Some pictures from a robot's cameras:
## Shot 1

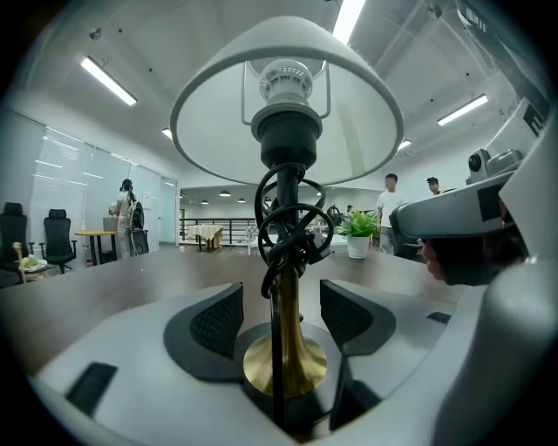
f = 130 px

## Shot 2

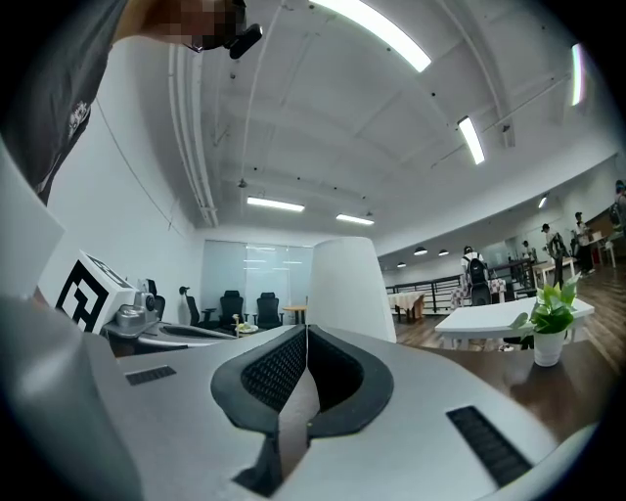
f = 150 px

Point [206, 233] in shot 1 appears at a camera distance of 10.3 ft.
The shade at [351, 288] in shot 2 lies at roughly 0.7 ft from the camera.
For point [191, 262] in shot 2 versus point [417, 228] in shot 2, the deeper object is point [417, 228] in shot 2.
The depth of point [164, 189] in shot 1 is 10.6 ft.
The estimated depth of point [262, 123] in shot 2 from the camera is 6.3 ft.
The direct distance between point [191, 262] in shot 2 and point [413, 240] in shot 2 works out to 19.1 ft.
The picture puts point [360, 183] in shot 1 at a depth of 14.7 ft.
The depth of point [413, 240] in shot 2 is 12.5 ft.
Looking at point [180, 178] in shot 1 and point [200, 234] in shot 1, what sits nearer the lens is point [200, 234] in shot 1.
